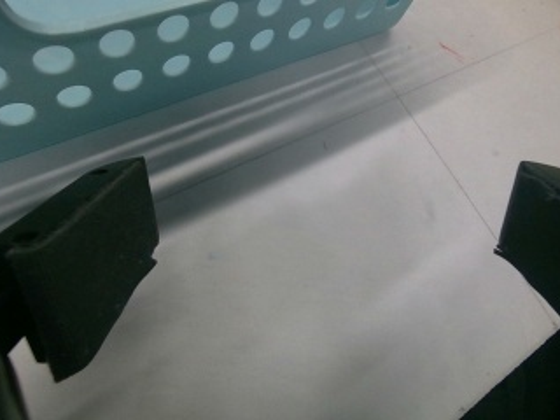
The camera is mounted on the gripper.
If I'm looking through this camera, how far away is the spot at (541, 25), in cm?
19.0 cm
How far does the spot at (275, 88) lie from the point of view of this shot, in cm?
14.9 cm
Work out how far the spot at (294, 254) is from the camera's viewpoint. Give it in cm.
12.8 cm
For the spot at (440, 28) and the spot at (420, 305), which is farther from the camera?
the spot at (440, 28)
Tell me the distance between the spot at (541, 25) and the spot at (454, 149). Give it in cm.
10.4 cm
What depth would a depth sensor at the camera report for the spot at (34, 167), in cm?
12.4 cm
